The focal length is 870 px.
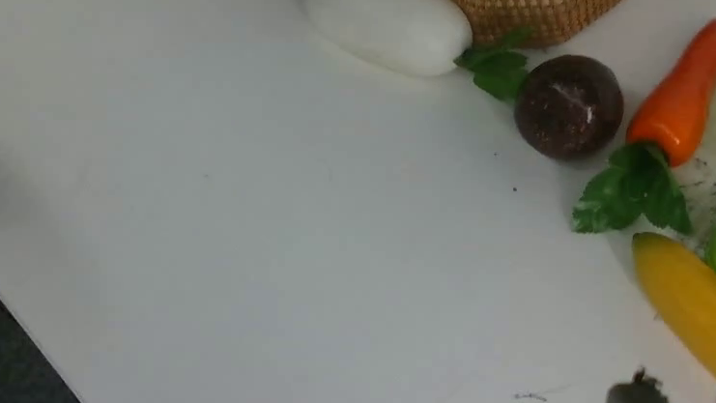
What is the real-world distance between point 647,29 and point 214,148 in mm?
316

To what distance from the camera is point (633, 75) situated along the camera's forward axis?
605 millimetres

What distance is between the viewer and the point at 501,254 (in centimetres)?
52.4

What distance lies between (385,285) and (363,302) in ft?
0.055

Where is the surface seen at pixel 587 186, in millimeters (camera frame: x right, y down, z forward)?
(137, -9, 526)

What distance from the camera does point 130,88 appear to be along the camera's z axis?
0.632 m

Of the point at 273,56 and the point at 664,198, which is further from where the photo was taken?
the point at 273,56

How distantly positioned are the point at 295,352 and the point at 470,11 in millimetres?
259

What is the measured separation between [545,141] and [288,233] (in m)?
0.169

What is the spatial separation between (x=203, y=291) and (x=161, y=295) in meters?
0.025

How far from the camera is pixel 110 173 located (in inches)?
23.04

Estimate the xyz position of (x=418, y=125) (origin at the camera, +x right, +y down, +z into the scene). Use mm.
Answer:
(41, -51, 590)

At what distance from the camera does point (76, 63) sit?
2.139 ft

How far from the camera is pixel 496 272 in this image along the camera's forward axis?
518 mm

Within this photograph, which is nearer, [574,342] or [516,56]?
[574,342]

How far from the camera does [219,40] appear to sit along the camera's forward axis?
65.3cm

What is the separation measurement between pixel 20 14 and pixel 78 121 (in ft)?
0.441

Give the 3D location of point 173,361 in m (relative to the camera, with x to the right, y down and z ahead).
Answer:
(-0.106, 0.092, 0.498)

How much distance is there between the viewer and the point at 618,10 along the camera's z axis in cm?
64.5

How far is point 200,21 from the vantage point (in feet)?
2.188
